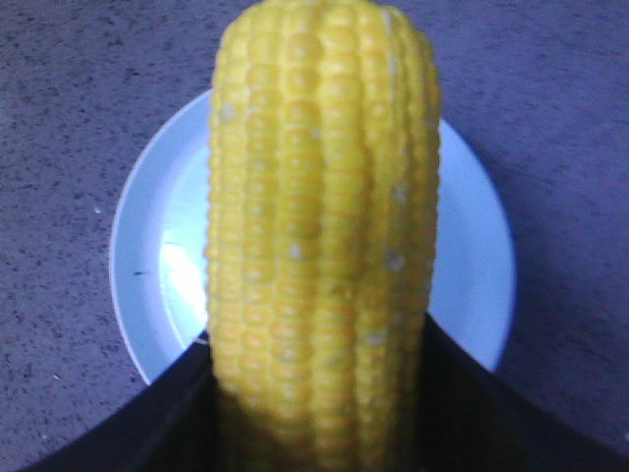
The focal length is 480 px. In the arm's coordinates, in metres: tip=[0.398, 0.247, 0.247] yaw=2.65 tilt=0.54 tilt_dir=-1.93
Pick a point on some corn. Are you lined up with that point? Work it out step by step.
Corn: pixel (324, 120)
Going straight down, the gripper lands at: (323, 357)
Error right in the image ≈ 0.005 m
Error up in the image ≈ 0.040 m
Image right, in the arm's axes = (cos(yaw), sin(yaw)) = (cos(2.65), sin(2.65)) = (-0.882, 0.472)
Image up, in the arm's axes = (-sin(yaw), cos(yaw)) = (-0.472, -0.882)
Move = error right · image right + error up · image up = 0.005 · (-0.882, 0.472) + 0.040 · (-0.472, -0.882) = (-0.023, -0.033) m
Goal = tip + move = (0.398, 0.247) + (-0.023, -0.033) = (0.375, 0.214) m
Length of the move = √((-0.023)² + (-0.033)²) = 0.040 m
Lined up (within 0.02 m)? 0.040 ≥ 0.02, so no
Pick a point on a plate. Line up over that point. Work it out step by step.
Plate: pixel (158, 235)
Going straight down, the gripper lands at: (323, 357)
Error right in the image ≈ -0.091 m
Error up in the image ≈ 0.051 m
Image right, in the arm's axes = (cos(yaw), sin(yaw)) = (cos(2.65), sin(2.65)) = (-0.882, 0.472)
Image up, in the arm's axes = (-sin(yaw), cos(yaw)) = (-0.472, -0.882)
Move = error right · image right + error up · image up = -0.091 · (-0.882, 0.472) + 0.051 · (-0.472, -0.882) = (0.056, -0.088) m
Goal = tip + move = (0.398, 0.247) + (0.056, -0.088) = (0.454, 0.159) m
Length of the move = √(0.056² + (-0.088)²) = 0.104 m
Lined up already (within 0.02 m)? 0.104 ≥ 0.02, so no
